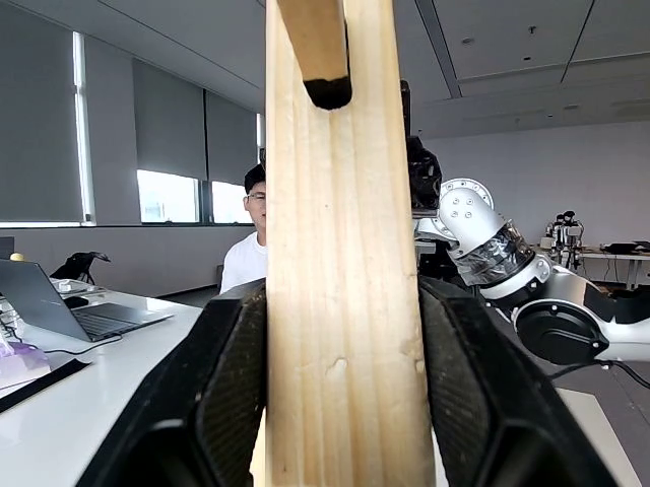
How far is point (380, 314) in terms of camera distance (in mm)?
78

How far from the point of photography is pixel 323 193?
8.4 centimetres

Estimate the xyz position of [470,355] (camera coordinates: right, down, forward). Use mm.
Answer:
(25, 17, 57)

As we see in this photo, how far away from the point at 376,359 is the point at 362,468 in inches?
0.99

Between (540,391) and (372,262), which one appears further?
(372,262)

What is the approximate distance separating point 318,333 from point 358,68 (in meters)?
0.08

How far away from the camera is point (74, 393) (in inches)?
22.46

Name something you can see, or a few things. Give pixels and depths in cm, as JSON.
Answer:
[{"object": "laptop", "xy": [61, 305], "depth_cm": 74.6}]

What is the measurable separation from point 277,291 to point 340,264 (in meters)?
0.02

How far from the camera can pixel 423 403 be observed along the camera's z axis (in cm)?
7.5

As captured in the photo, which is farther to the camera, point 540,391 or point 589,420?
point 589,420

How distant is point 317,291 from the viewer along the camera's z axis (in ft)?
0.27

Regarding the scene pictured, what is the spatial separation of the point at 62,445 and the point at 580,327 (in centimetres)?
66.6

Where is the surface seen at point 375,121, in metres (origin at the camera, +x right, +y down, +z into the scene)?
(0.011, -0.040, 0.087)

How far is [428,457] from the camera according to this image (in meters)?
0.07

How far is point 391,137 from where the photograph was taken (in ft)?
0.28

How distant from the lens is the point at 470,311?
0.219ft

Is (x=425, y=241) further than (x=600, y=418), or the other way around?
(x=600, y=418)
